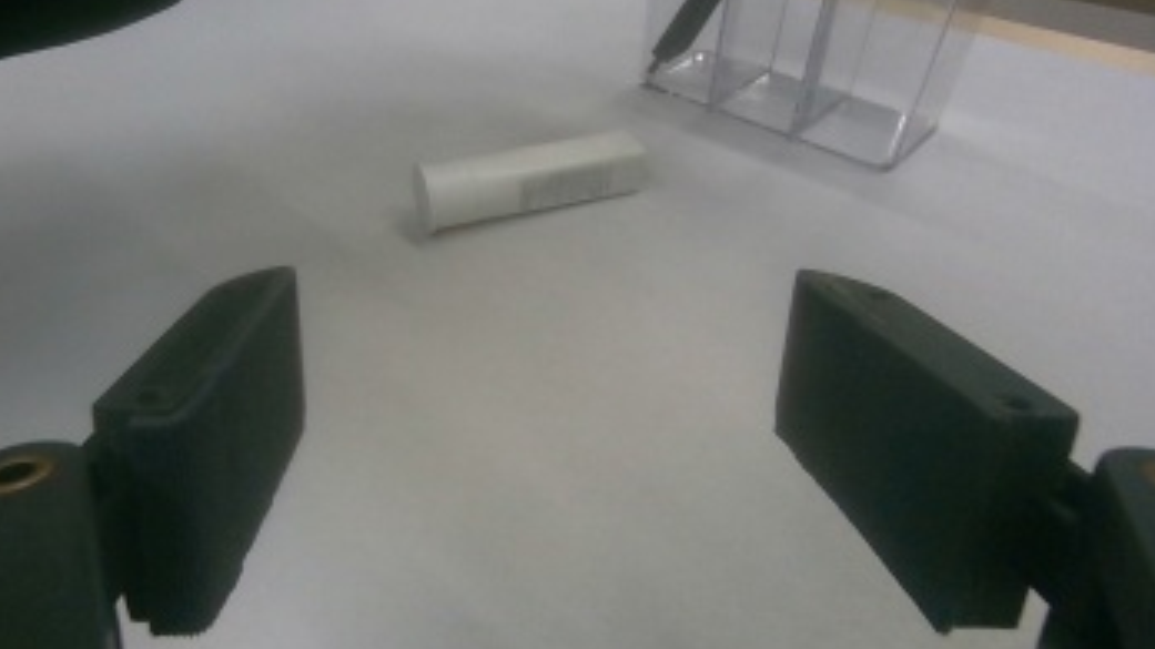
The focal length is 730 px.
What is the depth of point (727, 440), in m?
0.197
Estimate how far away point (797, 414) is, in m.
0.095
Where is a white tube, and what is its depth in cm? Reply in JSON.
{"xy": [550, 174], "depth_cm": 27.2}
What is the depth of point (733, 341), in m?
0.226
